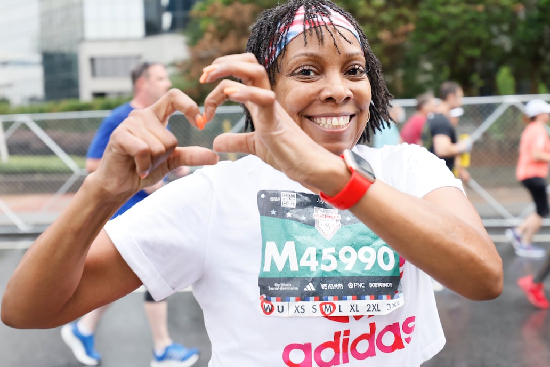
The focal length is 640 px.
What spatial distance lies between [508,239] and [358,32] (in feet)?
25.5

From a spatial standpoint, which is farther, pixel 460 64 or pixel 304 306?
pixel 460 64

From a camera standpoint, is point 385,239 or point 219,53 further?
point 219,53

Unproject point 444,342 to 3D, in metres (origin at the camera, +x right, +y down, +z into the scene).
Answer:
(0.40, 0.38, 1.55)

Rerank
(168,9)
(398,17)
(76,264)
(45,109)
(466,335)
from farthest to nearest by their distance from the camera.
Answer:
1. (168,9)
2. (45,109)
3. (398,17)
4. (466,335)
5. (76,264)

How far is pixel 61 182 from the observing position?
10956mm

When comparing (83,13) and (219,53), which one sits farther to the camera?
(83,13)

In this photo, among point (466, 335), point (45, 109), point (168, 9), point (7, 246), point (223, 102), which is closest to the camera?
point (223, 102)

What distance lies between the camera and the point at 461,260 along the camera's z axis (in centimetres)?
115

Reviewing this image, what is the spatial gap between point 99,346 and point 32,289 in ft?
13.2

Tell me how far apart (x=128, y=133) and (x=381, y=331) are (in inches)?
26.6

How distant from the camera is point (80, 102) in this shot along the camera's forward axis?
30.1m

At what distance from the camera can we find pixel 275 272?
1326mm

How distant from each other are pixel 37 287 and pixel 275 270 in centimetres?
46

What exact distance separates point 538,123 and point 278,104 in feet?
21.9

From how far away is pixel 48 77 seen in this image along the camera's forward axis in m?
48.5

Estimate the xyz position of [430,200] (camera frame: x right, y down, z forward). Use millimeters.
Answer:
(322, 36, 1328)

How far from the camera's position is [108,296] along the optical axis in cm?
135

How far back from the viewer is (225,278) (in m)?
1.37

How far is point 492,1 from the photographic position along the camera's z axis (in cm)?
1566

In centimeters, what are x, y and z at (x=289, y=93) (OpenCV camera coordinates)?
(3, -19, 133)

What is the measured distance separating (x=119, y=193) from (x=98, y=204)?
4cm

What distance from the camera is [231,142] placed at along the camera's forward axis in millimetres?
1123
